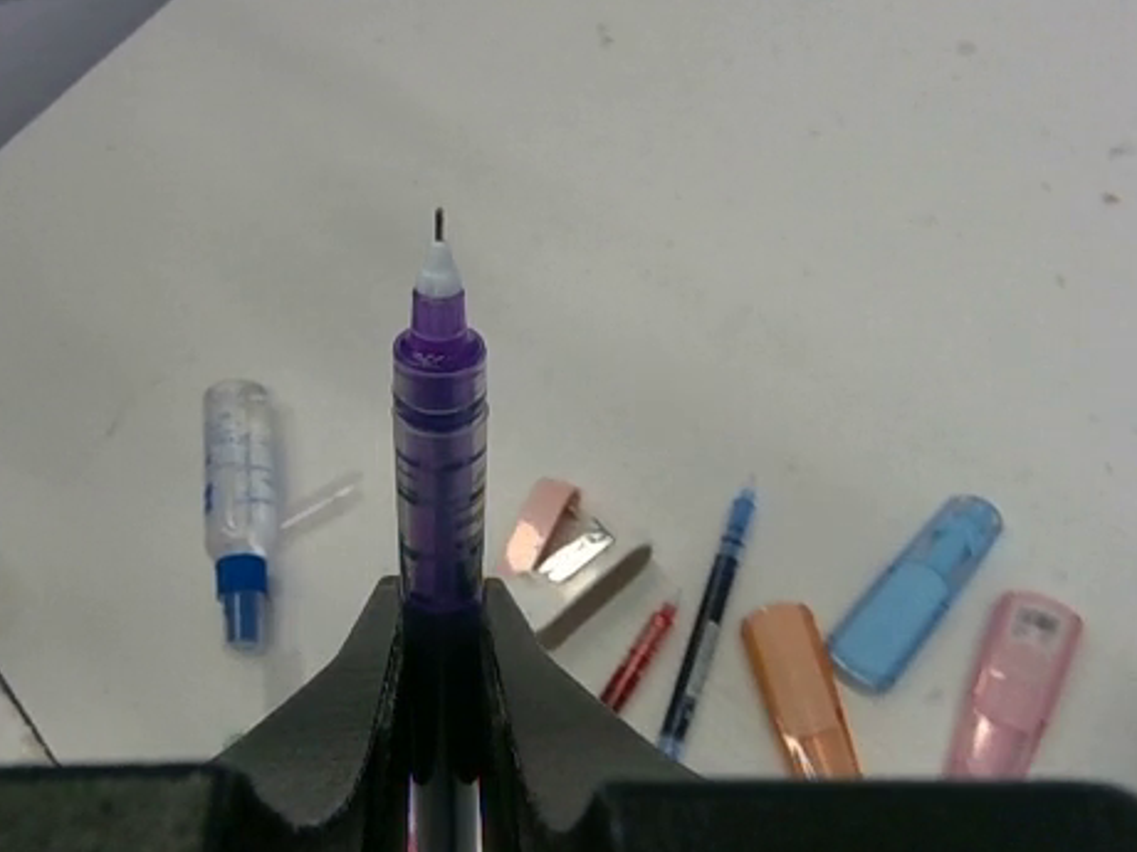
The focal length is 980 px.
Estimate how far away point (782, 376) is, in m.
0.416
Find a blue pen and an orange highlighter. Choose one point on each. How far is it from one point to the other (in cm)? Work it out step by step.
Blue pen: pixel (710, 618), depth ≈ 37.5 cm
Orange highlighter: pixel (787, 650), depth ≈ 35.3 cm
Difference across the image ≈ 2.4 cm
Depth difference = 37.5 − 35.3 = 2.2 cm
Total distance = √(difference across the image² + depth difference²) = √(2.4² + 2.2²) = 3.3 cm
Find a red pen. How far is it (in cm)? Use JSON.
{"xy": [653, 633], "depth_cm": 37.8}
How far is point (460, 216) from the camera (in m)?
0.507
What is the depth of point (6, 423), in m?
0.533
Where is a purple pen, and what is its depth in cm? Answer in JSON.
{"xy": [441, 359], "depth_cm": 9.0}
